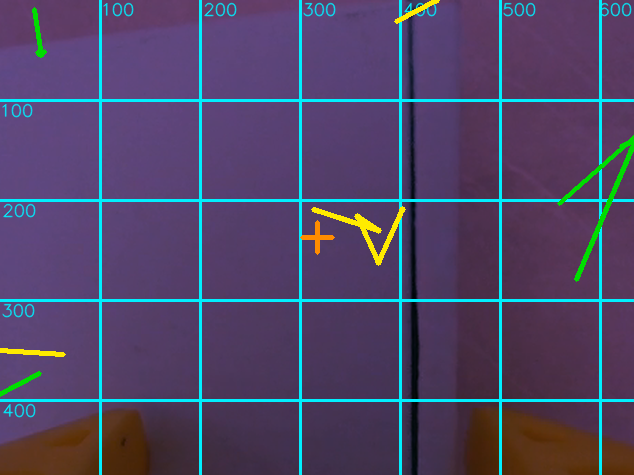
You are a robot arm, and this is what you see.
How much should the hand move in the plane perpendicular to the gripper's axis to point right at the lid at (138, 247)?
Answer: Go 28 millimetres to the left and 31 millimetres up.
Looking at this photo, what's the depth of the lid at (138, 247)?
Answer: Roughly 90 millimetres.
